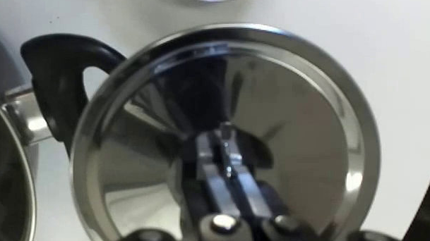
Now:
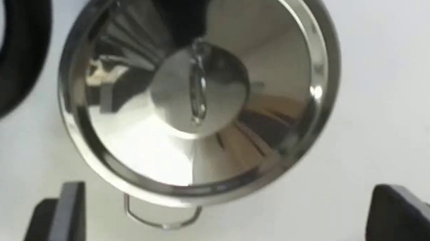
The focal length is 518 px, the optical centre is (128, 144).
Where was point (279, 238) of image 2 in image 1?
hidden
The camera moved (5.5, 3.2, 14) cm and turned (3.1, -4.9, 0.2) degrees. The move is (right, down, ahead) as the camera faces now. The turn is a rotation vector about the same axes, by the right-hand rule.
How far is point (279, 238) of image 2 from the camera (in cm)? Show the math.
Match in image 1: hidden, so can't triangulate
Estimated depth ≈ 30.1 cm
